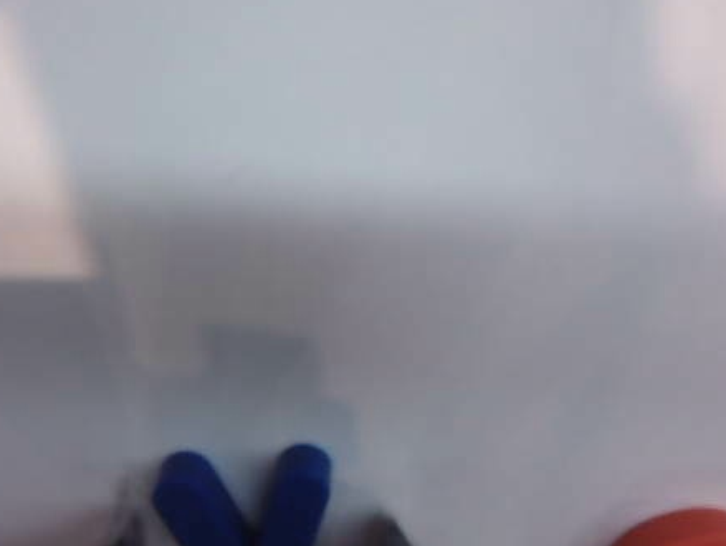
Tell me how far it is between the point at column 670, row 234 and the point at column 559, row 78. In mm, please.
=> 23mm
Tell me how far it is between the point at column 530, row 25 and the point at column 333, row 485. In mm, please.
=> 62mm
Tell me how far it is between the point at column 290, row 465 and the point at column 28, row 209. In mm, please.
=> 45mm
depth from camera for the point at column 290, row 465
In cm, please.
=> 9.6cm
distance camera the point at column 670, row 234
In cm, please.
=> 8.9cm
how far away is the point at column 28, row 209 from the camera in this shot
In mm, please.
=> 86mm
